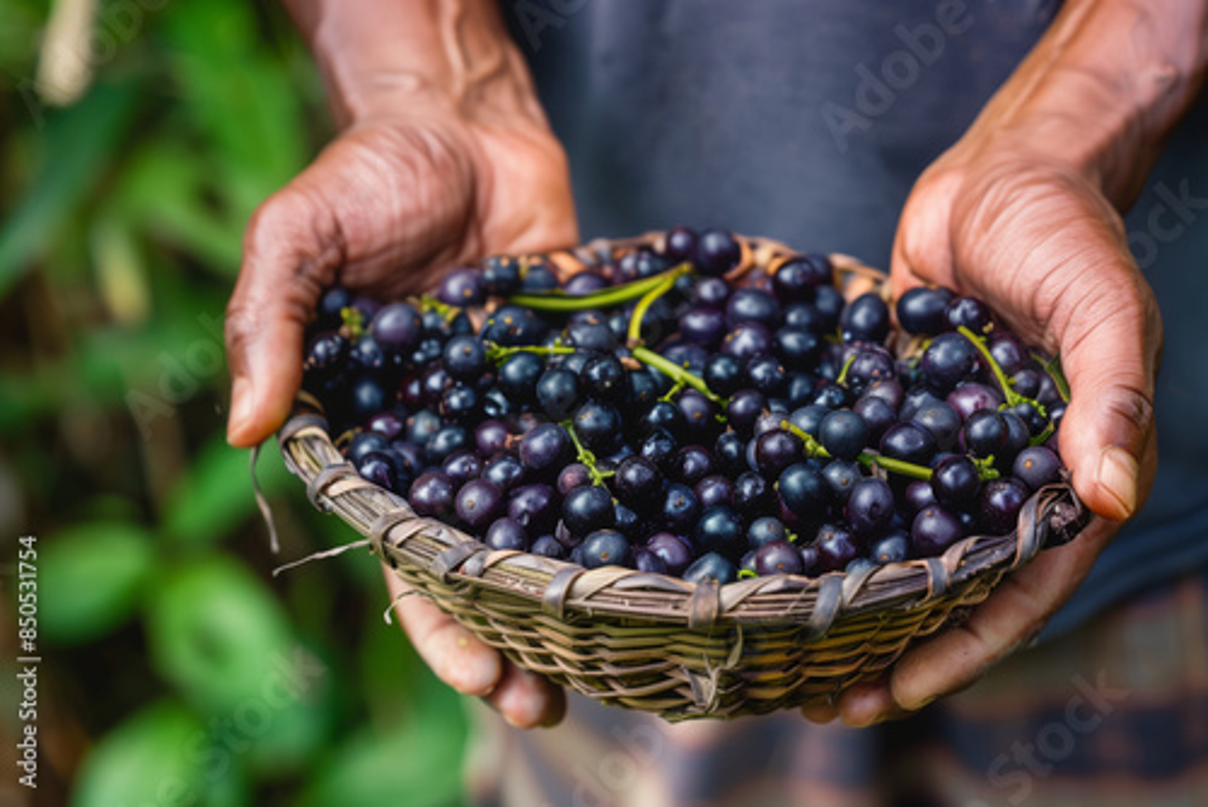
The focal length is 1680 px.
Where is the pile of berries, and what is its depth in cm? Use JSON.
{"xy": [689, 409], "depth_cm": 56.1}
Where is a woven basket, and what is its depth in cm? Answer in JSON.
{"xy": [670, 612], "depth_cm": 46.6}
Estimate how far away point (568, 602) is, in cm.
47.2
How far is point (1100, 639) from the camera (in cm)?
68.0
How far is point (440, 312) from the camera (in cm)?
61.4
